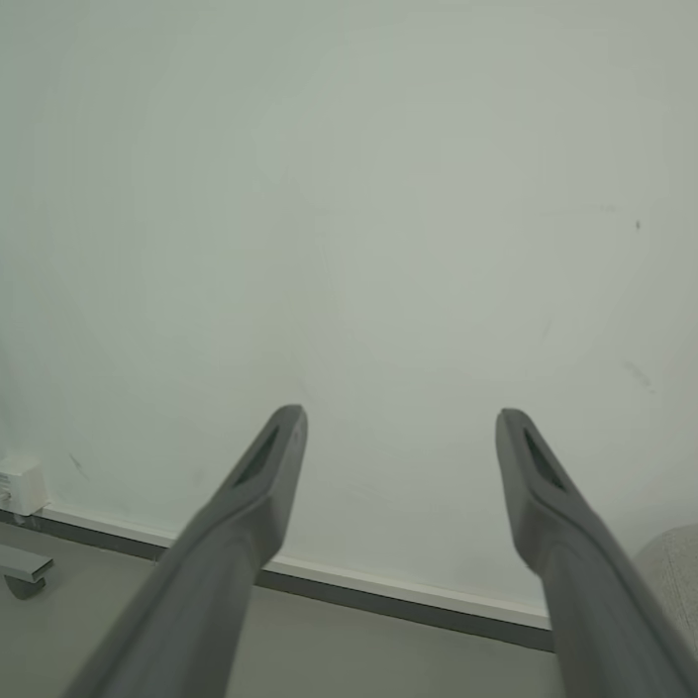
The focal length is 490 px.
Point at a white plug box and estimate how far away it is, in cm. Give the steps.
Pixel: (15, 474)
Endpoints: (10, 456), (25, 515)
Size in pixels = sqrt((25 - 10)^2 + (515 - 456)^2) = 61 px
True size ≈ 11.5 cm
Distance = focal length * true size / size in pixels = 490 * 11.5 / 61 = 92.4 cm
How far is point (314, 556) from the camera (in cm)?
79.1
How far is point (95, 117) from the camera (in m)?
0.65
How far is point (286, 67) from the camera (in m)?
0.56
